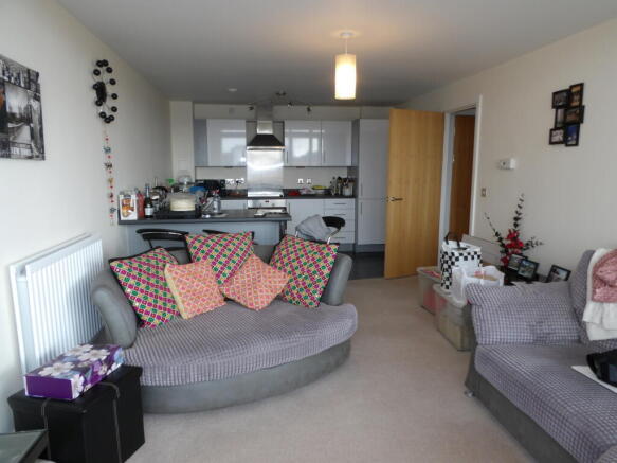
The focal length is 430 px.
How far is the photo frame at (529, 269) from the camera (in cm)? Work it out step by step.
Edge pixels: (532, 260), (524, 279)
Physical size ≈ 17.0 cm
Size in pixels = √((532 - 524)² + (279 - 260)²) = 21 px
Distance = focal length × physical size / size in pixels = 430 × 17.0 / 21 = 348.1 cm
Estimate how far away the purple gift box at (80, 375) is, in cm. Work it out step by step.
Edge pixels: (31, 397), (120, 347)
Physical size ≈ 48.4 cm
Size in pixels = √((120 - 31)² + (397 - 347)²) = 102 px
Distance = focal length × physical size / size in pixels = 430 × 48.4 / 102 = 204.0 cm
